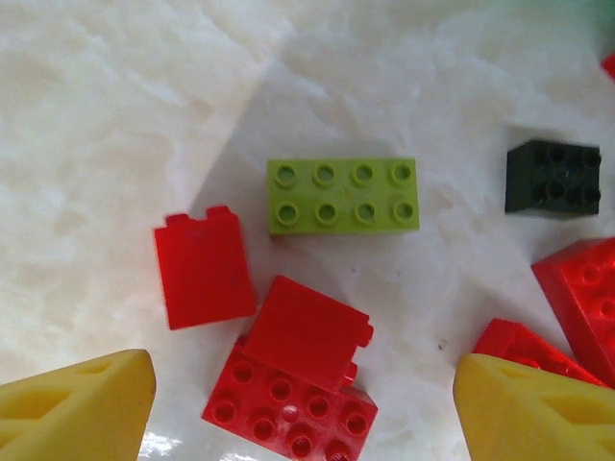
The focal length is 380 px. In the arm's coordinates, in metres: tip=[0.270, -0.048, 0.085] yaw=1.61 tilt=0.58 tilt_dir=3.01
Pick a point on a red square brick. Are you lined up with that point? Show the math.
Red square brick: pixel (306, 331)
Going straight down, the gripper lands at: (290, 341)
Offset right in the picture ≈ 0.006 m
Offset up in the picture ≈ 0.004 m
Picture right, in the arm's axes = (cos(yaw), sin(yaw)) = (cos(1.61), sin(1.61)) = (-0.039, 0.999)
Picture up, in the arm's axes = (-sin(yaw), cos(yaw)) = (-0.999, -0.039)
Move = offset right * picture right + offset up * picture up = 0.006 * (-0.039, 0.999) + 0.004 * (-0.999, -0.039) = (-0.004, 0.006) m
New position = tip + move = (0.270, -0.048) + (-0.004, 0.006) = (0.266, -0.042) m
Distance to move = sqrt((-0.004)^2 + 0.006^2) = 0.007 m
Lined up (within 0.02 m)? 0.007 < 0.02, so yes
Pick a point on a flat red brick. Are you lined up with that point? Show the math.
Flat red brick: pixel (289, 412)
Going straight down, the gripper lands at: (290, 341)
Offset right in the picture ≈ 0.001 m
Offset up in the picture ≈ -0.029 m
Picture right, in the arm's axes = (cos(yaw), sin(yaw)) = (cos(1.61), sin(1.61)) = (-0.039, 0.999)
Picture up, in the arm's axes = (-sin(yaw), cos(yaw)) = (-0.999, -0.039)
Move = offset right * picture right + offset up * picture up = 0.001 * (-0.039, 0.999) + (-0.029) * (-0.999, -0.039) = (0.029, 0.002) m
New position = tip + move = (0.270, -0.048) + (0.029, 0.002) = (0.299, -0.046) m
Distance to move = sqrt(0.029^2 + 0.002^2) = 0.029 m
Lined up (within 0.02 m)? 0.029 >= 0.02, so no
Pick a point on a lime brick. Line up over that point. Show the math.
Lime brick: pixel (343, 197)
Going straight down, the gripper lands at: (290, 341)
Offset right in the picture ≈ 0.022 m
Offset up in the picture ≈ 0.056 m
Picture right, in the arm's axes = (cos(yaw), sin(yaw)) = (cos(1.61), sin(1.61)) = (-0.039, 0.999)
Picture up, in the arm's axes = (-sin(yaw), cos(yaw)) = (-0.999, -0.039)
Move = offset right * picture right + offset up * picture up = 0.022 * (-0.039, 0.999) + 0.056 * (-0.999, -0.039) = (-0.057, 0.020) m
New position = tip + move = (0.270, -0.048) + (-0.057, 0.020) = (0.213, -0.028) m
Distance to move = sqrt((-0.057)^2 + 0.020^2) = 0.060 m
Lined up before the move (within 0.02 m)? 0.060 >= 0.02, so no
